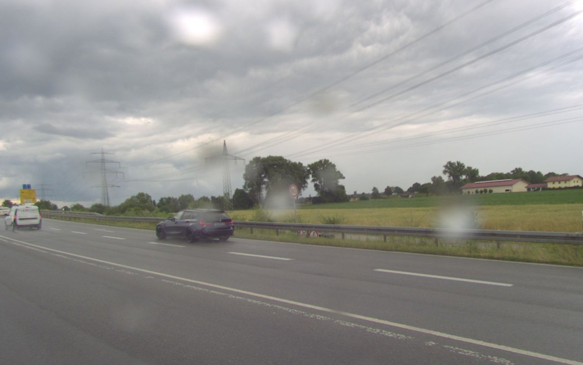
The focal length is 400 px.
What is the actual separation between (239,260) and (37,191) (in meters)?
79.9

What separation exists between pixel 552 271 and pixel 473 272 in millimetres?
1750

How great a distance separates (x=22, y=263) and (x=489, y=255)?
13.5m

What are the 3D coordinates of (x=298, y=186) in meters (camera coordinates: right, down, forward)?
(0.34, 0.20, 18.65)

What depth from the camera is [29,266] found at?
10.9m

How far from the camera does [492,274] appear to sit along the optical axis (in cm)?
829

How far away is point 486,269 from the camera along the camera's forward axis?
855cm

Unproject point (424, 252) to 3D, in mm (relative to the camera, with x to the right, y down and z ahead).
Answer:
(4254, 2158, 12410)

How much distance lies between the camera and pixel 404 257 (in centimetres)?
1143

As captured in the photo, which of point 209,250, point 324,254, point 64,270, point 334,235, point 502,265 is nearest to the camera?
point 502,265

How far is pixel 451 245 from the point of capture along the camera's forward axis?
12774 mm

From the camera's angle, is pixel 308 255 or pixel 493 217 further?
pixel 493 217

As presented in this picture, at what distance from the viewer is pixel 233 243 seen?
15.6 metres

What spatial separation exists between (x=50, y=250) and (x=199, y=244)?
18.1 feet

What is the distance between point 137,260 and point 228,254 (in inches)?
110

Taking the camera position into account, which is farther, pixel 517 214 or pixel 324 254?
pixel 517 214

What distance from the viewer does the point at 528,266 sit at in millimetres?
9353

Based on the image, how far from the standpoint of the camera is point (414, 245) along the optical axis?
13.2m

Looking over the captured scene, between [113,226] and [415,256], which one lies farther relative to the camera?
[113,226]

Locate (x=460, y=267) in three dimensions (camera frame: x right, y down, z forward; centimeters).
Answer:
(421, 205, 961)

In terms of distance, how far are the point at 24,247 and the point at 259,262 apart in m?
11.7

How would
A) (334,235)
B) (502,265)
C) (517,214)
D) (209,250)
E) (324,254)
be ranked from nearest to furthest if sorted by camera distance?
1. (502,265)
2. (324,254)
3. (209,250)
4. (334,235)
5. (517,214)

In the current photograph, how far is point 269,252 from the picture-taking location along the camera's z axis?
1341 cm
